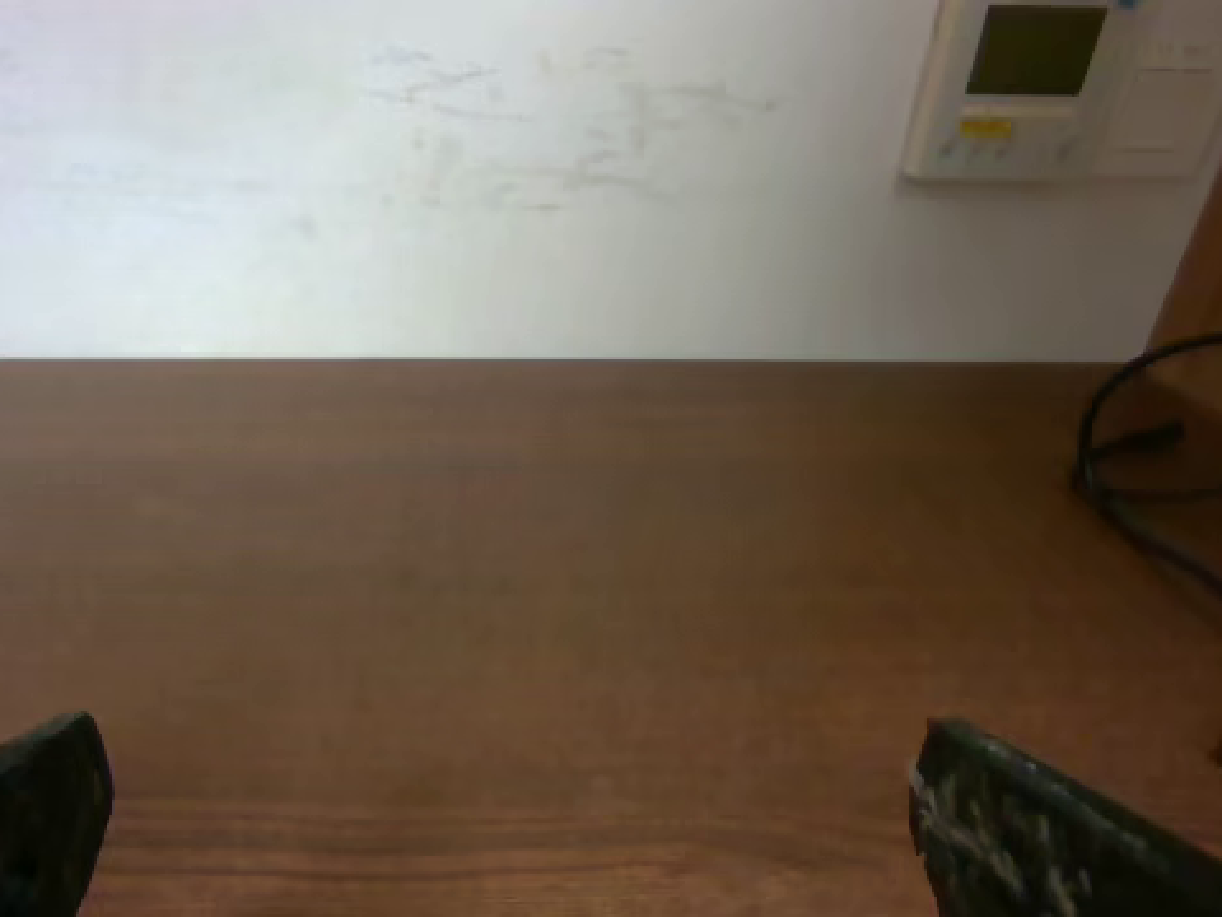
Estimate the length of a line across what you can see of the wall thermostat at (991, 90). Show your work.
Real size ≈ 14.1 cm
Edges: (920, 90), (1118, 90)
Apparent size = 1118 − 920 = 198 px
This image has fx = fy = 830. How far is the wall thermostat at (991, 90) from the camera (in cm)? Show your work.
Depth = focal length × real size ÷ apparent size = 830 × 14.1 ÷ 198 = 59.1 cm
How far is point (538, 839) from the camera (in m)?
0.278
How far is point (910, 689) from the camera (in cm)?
34.5
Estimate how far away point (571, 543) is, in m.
0.430
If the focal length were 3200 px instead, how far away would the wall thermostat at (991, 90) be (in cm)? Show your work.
Depth = focal length × real size ÷ apparent size = 3200 × 14.1 ÷ 198 = 227.9 cm
